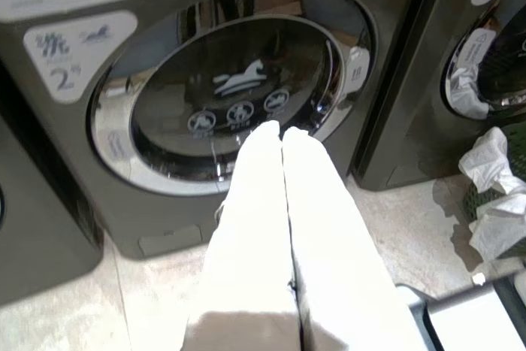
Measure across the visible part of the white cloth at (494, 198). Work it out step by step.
Real size ≈ 23.5 cm
Endpoints: (463, 156), (523, 237)
Size in the image = √((523 − 463)² + (237 − 156)²) = 101 px
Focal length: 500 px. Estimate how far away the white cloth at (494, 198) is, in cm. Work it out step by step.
Depth = focal length × real size / size in the image = 500 × 23.5 / 101 = 116.3 cm
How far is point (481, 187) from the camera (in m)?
1.191
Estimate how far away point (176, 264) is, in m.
1.387
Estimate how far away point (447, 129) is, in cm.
124.1
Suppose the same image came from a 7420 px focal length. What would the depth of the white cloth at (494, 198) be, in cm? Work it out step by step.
Depth = focal length × real size / size in the image = 7420 × 23.5 / 101 = 1726.4 cm
